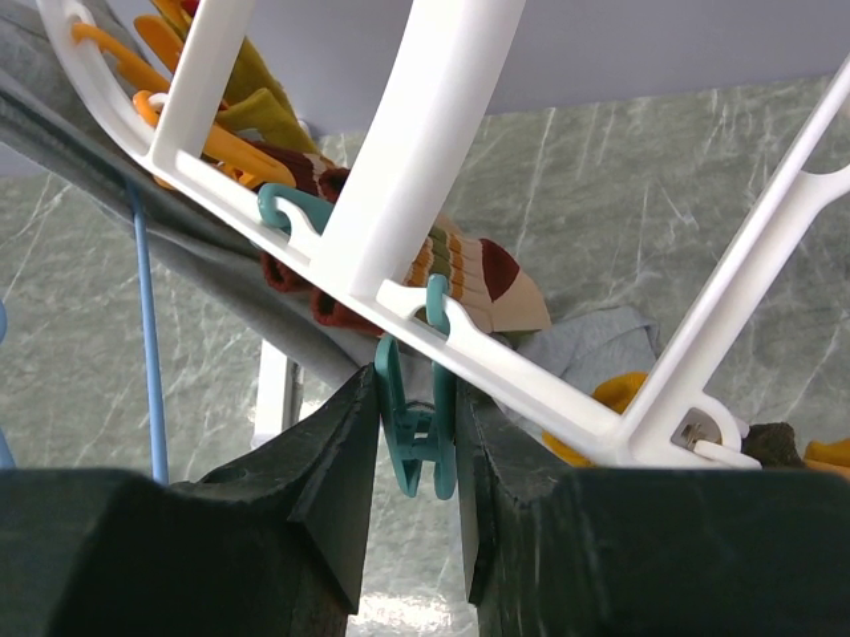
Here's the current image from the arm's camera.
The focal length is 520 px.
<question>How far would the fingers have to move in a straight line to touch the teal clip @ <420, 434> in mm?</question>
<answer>15</answer>
